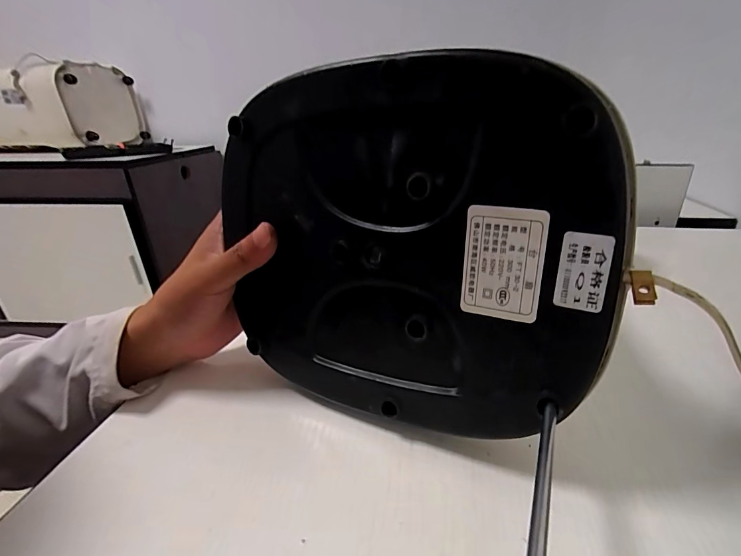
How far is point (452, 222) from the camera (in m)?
0.171
